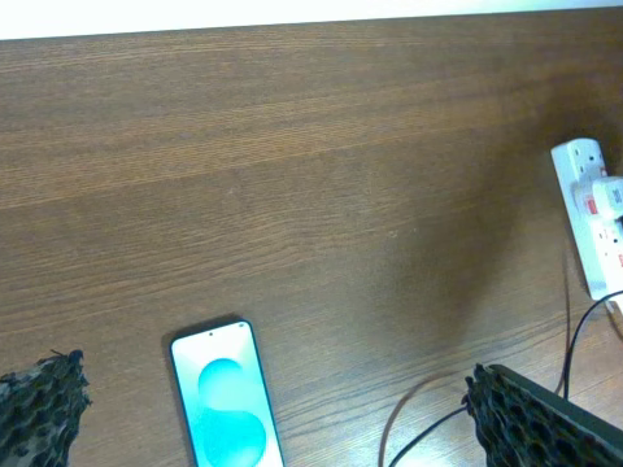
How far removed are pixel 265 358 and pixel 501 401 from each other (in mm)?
328

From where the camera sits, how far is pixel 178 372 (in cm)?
36.0

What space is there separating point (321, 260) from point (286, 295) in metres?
0.052

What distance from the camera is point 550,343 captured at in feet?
1.728

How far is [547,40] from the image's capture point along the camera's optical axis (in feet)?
1.973

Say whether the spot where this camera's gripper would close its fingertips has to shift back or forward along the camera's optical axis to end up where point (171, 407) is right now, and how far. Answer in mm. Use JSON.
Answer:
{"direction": "forward", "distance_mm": 265}

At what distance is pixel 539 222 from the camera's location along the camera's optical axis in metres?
0.547

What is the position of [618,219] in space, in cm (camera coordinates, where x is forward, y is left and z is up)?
(55.8, -39.0, 1.8)

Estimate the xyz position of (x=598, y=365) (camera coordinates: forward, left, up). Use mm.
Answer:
(551, -362, -166)

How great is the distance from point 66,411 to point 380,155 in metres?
0.429

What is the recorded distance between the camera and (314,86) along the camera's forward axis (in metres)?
0.458

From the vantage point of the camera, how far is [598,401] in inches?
21.36

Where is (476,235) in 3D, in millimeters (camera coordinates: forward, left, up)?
(508, -194, -2)

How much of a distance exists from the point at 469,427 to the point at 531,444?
1.454ft

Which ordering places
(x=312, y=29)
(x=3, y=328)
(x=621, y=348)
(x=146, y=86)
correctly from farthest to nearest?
(x=621, y=348) > (x=312, y=29) > (x=146, y=86) > (x=3, y=328)

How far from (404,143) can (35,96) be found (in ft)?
1.229

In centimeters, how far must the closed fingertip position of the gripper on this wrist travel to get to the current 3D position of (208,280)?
30.7

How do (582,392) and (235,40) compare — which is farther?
(582,392)

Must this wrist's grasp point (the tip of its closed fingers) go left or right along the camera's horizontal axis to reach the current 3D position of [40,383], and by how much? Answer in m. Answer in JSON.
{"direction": "left", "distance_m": 0.046}

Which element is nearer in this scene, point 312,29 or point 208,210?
point 208,210

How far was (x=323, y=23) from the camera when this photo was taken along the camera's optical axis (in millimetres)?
473

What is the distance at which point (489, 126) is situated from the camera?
0.541 meters

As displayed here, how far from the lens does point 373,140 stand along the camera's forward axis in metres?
0.475

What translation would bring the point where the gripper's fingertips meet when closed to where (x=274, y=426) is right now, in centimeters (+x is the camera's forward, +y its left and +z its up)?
(29.1, 2.7, -14.3)

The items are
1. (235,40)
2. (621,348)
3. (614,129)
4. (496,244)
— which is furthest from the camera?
(614,129)

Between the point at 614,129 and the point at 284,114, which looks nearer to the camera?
the point at 284,114

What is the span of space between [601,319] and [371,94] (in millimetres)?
416
